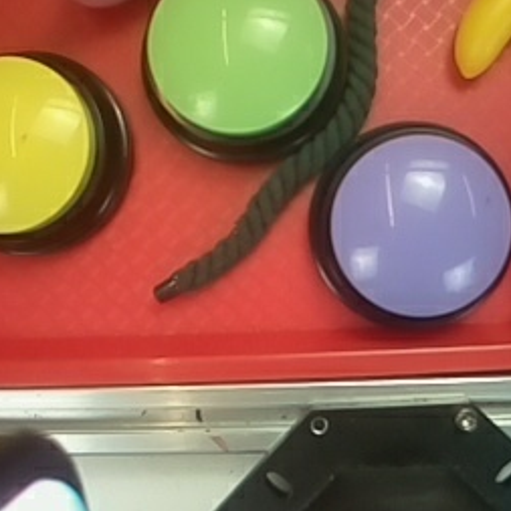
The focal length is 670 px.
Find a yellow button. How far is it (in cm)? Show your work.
Location: (7, 134)
Edges: (8, 57), (8, 233)
Apparent size = 233 - 57 = 176 px
Actual size ≈ 6.9 cm
Depth = focal length × actual size / apparent size = 670 × 6.9 / 176 = 26.3 cm
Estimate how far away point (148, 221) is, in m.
0.283
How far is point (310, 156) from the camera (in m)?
0.280
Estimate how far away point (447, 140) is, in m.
0.260
